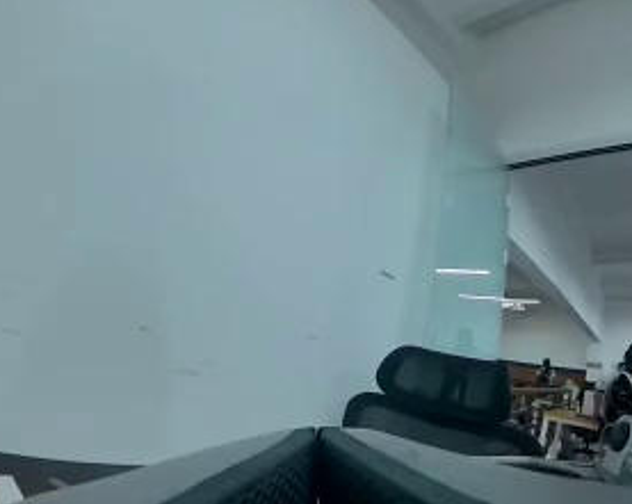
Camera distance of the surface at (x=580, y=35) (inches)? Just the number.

83.5

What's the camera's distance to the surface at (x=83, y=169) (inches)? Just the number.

28.0

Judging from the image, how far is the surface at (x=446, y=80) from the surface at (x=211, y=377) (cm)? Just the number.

206.4

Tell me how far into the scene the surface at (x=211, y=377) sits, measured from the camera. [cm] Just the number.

87.1

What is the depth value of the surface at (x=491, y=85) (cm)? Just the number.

258.5

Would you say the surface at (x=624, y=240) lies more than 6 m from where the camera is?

Nope

